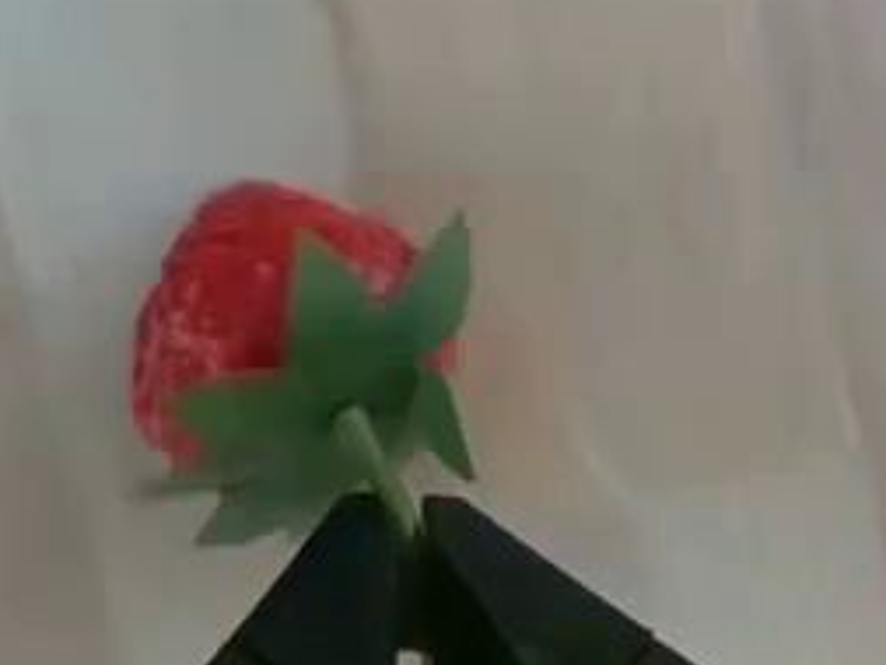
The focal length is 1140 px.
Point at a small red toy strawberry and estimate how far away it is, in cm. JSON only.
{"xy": [302, 313], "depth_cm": 11.4}
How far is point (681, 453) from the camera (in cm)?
12.8
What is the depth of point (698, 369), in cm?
12.8
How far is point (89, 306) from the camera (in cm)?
13.3
